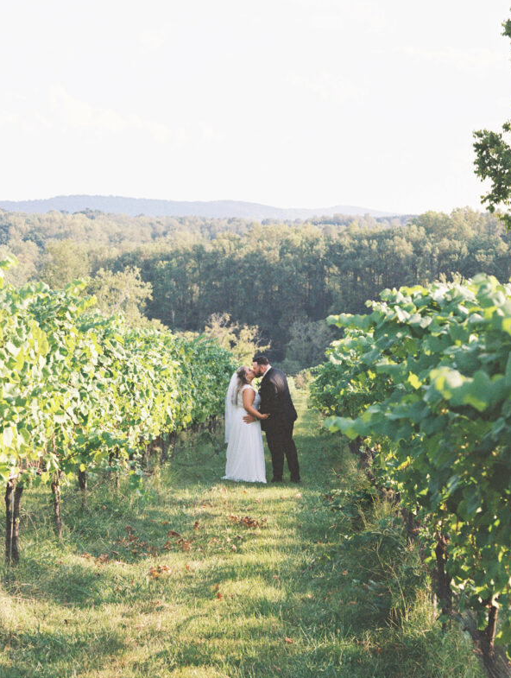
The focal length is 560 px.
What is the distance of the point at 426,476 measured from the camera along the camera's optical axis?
2.88 m

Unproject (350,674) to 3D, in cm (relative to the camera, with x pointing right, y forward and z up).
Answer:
(59, 339, -210)

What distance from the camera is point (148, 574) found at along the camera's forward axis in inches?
202

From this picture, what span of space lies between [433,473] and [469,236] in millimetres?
73905

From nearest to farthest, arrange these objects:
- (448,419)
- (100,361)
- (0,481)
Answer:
(448,419), (0,481), (100,361)

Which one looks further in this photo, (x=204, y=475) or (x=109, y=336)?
(x=204, y=475)

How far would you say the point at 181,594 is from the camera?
474cm

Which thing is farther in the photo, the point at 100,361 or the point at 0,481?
the point at 100,361

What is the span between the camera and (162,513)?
7297mm

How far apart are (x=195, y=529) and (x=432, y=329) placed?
5229mm

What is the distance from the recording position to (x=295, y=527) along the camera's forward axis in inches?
266

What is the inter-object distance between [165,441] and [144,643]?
7.58m

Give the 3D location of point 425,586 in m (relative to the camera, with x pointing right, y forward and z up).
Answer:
(1.31, 4.19, -1.89)

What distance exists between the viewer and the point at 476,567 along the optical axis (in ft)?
8.53

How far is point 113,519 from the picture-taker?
7.00 m

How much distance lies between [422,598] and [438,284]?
2363 millimetres

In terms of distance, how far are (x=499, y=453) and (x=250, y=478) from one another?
871cm

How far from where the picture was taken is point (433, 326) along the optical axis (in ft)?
7.41

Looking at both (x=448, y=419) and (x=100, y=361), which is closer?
(x=448, y=419)

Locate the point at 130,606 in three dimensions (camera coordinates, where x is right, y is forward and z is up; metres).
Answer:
(-1.02, 4.51, -2.20)

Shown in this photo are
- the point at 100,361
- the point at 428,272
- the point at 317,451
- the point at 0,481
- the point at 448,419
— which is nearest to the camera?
the point at 448,419

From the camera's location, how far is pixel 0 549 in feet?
18.2

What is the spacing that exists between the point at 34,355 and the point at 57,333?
118 cm
